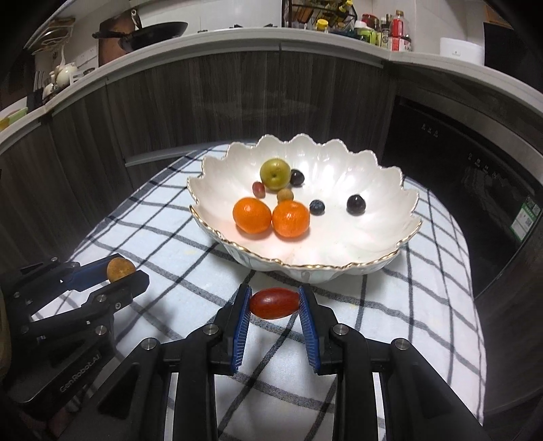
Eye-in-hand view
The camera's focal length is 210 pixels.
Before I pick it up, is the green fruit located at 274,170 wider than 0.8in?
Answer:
yes
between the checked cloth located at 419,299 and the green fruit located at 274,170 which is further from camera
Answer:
It would be the green fruit.
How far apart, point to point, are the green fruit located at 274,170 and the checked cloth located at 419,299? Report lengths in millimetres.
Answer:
It comes to 256mm.
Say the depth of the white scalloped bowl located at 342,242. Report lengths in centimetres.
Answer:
Its depth is about 24.3cm.
